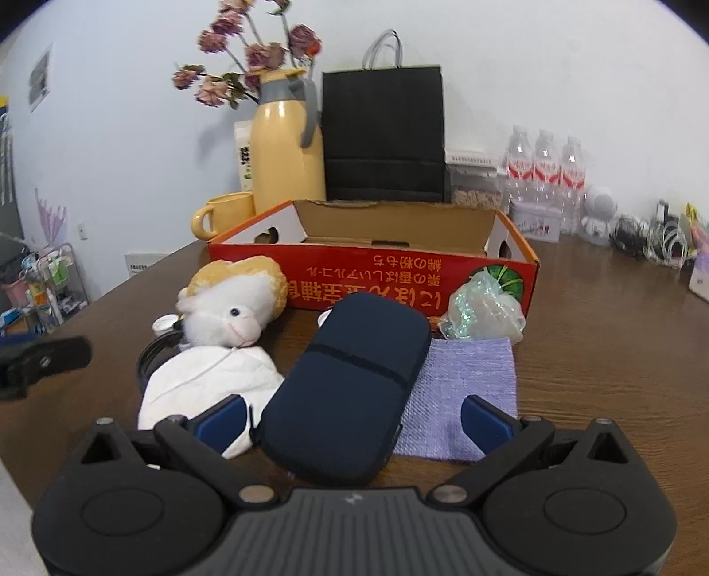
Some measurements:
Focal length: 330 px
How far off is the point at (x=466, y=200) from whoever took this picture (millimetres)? 575 mm
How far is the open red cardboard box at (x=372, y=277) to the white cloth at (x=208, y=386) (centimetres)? 16.8 cm
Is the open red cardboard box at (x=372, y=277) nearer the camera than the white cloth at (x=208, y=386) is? No
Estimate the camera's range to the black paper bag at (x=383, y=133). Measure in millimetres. 574 mm
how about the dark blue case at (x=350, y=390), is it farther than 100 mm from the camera Yes
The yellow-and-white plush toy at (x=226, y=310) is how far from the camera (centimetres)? 22.0 cm
